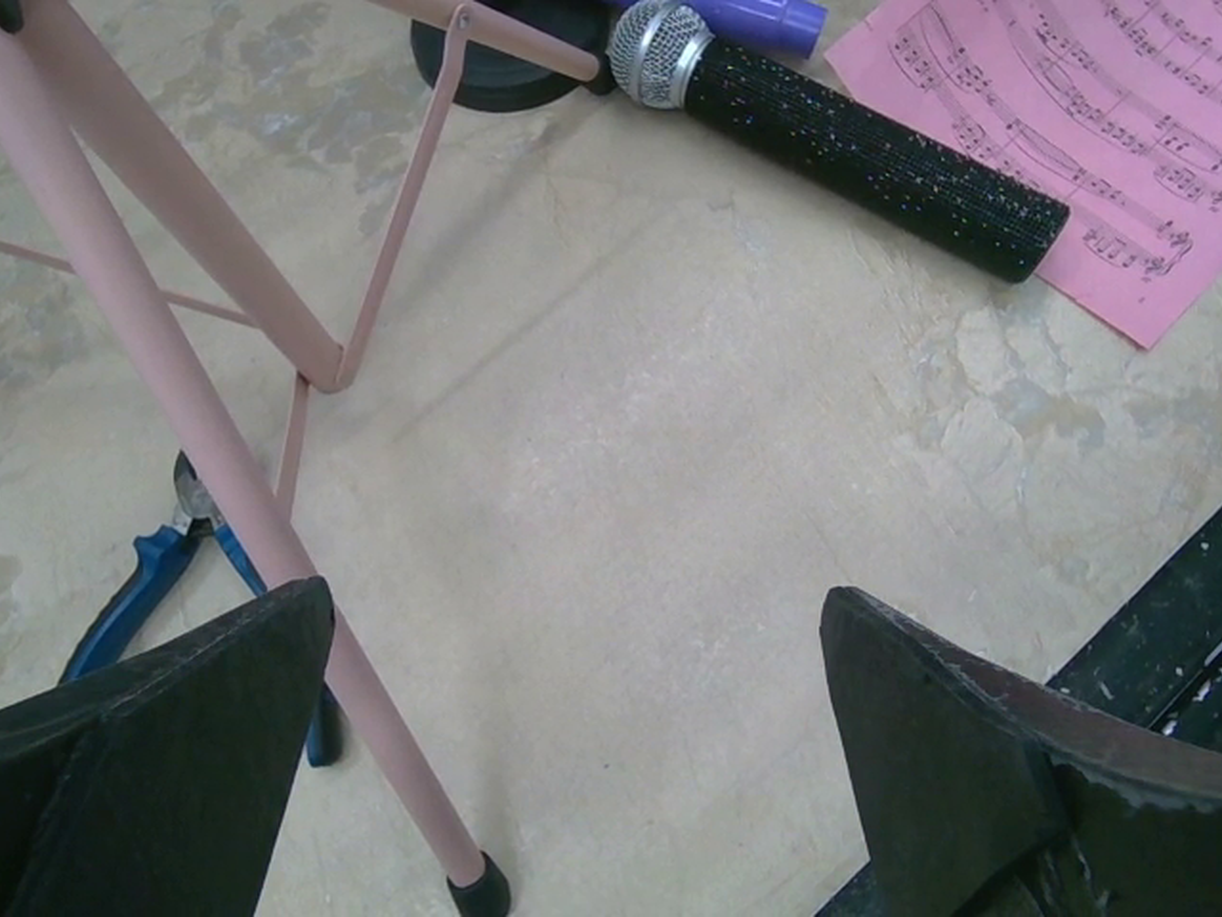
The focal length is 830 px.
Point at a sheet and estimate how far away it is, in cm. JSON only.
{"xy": [1159, 106], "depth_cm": 41.8}
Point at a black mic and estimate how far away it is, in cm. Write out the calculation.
Position in the image: (917, 182)
Edge pixels: (812, 178), (853, 100)
Apparent size = sqrt((853 - 812)^2 + (178 - 100)^2) = 88 px
Real size: about 4.0 cm
Distance = focal length * real size / apparent size = 830 * 4.0 / 88 = 37.7 cm
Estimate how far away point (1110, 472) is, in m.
0.355
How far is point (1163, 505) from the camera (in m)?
0.348
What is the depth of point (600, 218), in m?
0.415
